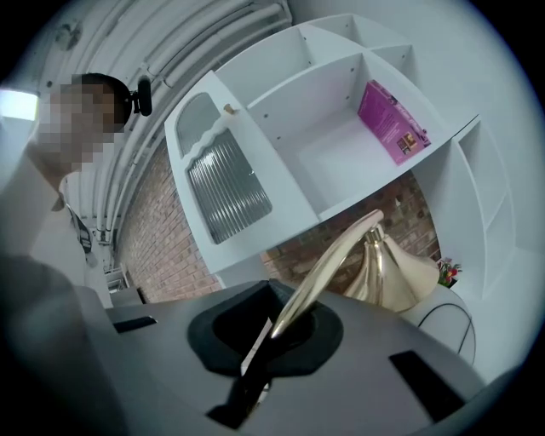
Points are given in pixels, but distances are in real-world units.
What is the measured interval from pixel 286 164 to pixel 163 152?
1.205m

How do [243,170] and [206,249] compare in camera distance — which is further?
[206,249]

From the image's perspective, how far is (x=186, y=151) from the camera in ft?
1.067

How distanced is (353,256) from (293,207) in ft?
1.432

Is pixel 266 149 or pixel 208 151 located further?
pixel 208 151

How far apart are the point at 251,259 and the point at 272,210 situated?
0.941 ft

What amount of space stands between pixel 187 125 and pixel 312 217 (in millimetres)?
483

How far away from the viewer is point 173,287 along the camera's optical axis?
0.888m

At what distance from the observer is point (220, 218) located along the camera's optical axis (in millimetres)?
288

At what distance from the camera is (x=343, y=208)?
21.0 centimetres

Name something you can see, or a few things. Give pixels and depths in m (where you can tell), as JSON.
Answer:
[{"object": "purple box", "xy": [390, 119]}, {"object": "flared brass shade", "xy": [400, 285]}, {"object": "ribbed glass door", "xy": [226, 187]}, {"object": "brick wall", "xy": [162, 247], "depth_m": 0.906}, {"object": "thin brass stem", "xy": [327, 261]}, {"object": "lamp", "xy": [386, 271]}]

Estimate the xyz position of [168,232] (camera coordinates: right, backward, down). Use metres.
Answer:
(-0.823, -0.861, 0.135)

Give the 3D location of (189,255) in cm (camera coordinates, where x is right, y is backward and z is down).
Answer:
(-56.5, -77.9, 27.5)

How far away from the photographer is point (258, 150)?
9.51 inches

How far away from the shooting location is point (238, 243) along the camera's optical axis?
0.268 meters

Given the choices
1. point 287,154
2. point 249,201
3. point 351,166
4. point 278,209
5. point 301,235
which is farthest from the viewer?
point 301,235

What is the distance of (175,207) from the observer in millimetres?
815

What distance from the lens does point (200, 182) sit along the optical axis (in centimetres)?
31.0
